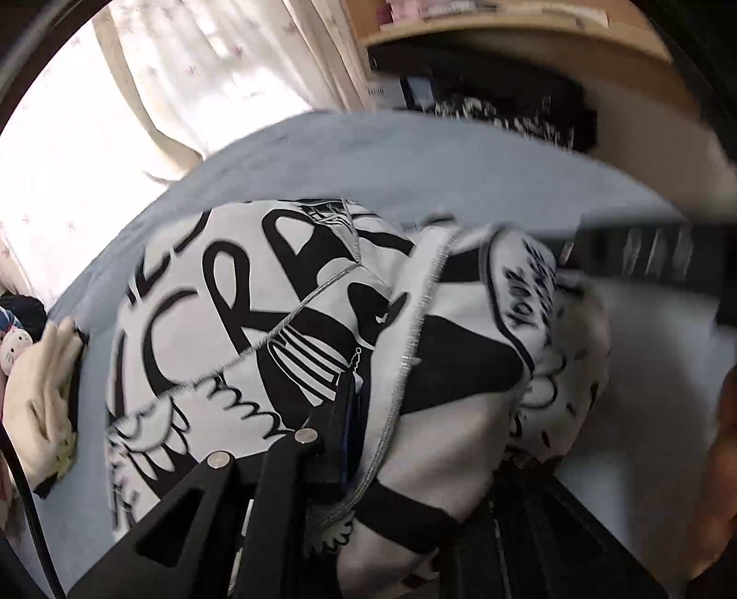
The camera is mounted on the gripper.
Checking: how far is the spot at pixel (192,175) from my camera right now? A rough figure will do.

685 millimetres

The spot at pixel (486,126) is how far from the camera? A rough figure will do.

408 millimetres

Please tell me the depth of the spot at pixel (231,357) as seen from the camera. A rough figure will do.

128 millimetres

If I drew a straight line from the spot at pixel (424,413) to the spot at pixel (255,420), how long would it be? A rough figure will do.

79 millimetres

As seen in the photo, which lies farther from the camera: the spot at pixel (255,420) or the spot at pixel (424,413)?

the spot at pixel (255,420)

